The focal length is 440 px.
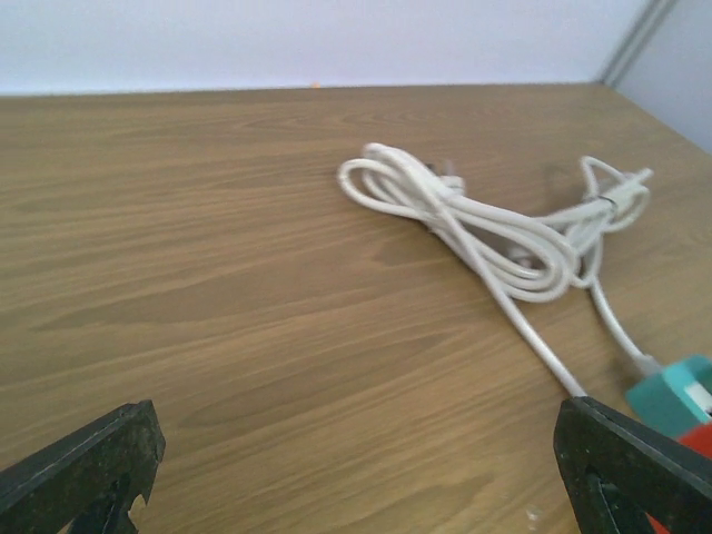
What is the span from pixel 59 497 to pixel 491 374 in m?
0.232

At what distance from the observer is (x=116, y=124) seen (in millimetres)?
326

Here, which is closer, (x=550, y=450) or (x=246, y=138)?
(x=550, y=450)

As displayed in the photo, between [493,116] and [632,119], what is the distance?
253 millimetres

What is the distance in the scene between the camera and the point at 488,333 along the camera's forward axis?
27.8 centimetres

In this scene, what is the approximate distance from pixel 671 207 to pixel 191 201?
472 millimetres

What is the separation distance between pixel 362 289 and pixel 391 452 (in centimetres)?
10.1

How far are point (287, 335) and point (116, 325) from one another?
0.087 metres

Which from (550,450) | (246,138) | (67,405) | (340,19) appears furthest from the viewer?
(340,19)

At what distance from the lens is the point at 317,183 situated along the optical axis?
0.337m

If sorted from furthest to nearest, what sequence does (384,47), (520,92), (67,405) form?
(520,92), (384,47), (67,405)

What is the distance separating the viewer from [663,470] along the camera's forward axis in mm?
63

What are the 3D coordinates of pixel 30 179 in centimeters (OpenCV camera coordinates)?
(-20.3, -5.8, 27.1)

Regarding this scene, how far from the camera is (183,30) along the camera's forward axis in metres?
0.362

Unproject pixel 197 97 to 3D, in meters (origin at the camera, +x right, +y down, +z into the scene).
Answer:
(-0.136, -0.151, 0.375)

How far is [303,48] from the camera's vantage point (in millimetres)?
426

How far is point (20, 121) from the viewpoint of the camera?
30.3 centimetres

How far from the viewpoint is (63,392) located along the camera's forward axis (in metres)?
0.194

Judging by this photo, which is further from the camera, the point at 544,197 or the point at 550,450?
the point at 544,197

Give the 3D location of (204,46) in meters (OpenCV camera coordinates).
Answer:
(-0.132, -0.198, 0.379)

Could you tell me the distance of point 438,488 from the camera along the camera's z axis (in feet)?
0.676

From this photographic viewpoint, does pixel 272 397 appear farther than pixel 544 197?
No
